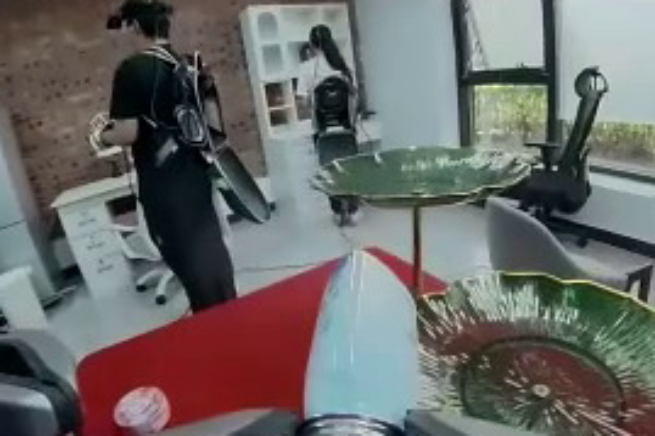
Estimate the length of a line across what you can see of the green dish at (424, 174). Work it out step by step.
Real size ≈ 16.4 cm
Edge pixels: (315, 176), (524, 176)
Size in the image = 524 - 315 = 209 px
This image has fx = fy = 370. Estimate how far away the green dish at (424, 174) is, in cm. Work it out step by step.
Depth = focal length · real size / size in the image = 370 · 16.4 / 209 = 29.0 cm
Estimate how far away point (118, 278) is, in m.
2.564
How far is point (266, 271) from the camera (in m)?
2.534
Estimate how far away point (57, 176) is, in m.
2.627
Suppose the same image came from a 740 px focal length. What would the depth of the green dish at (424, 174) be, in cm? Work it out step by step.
Depth = focal length · real size / size in the image = 740 · 16.4 / 209 = 58.1 cm
